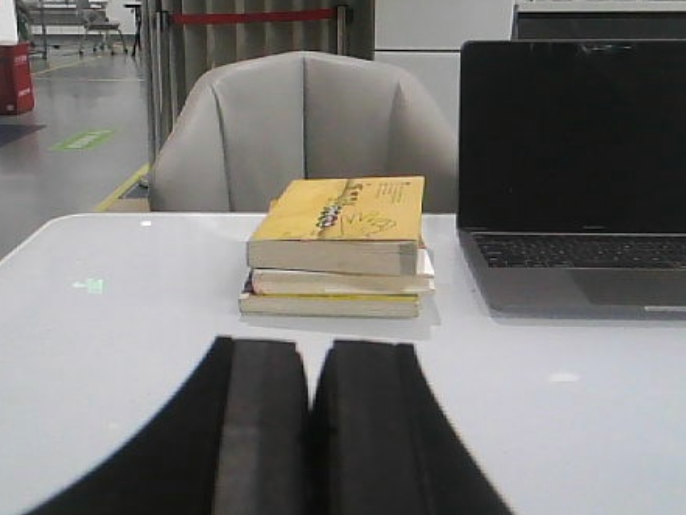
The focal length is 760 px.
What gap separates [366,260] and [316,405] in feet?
1.700

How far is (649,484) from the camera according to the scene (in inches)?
17.34

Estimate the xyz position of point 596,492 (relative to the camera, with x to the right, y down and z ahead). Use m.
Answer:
(0.139, 0.128, 0.434)

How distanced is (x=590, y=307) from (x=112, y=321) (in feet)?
1.295

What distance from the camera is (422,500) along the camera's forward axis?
8.1cm

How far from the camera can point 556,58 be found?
79.0 centimetres

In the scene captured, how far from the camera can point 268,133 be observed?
3.787 feet

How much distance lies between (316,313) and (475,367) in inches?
5.67

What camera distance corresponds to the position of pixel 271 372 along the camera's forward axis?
0.107 m

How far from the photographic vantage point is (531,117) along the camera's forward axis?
80.3cm

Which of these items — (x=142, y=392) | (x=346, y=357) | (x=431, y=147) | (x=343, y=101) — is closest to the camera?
(x=346, y=357)

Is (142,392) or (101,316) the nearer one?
(142,392)

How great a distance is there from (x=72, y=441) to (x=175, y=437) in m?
0.417

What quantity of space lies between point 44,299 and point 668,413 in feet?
1.650

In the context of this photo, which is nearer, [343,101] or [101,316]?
[101,316]

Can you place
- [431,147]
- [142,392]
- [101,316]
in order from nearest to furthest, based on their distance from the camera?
[142,392] < [101,316] < [431,147]

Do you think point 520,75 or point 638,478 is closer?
point 638,478

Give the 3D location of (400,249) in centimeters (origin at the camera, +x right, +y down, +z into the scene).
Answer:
(4.7, -0.6, 61.9)

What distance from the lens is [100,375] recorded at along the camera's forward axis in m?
0.545

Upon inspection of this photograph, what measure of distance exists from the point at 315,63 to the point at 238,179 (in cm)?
22.4

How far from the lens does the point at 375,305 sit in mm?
635

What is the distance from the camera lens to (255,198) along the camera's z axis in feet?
3.772

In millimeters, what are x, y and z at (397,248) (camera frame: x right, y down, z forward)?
(44, -8, 619)
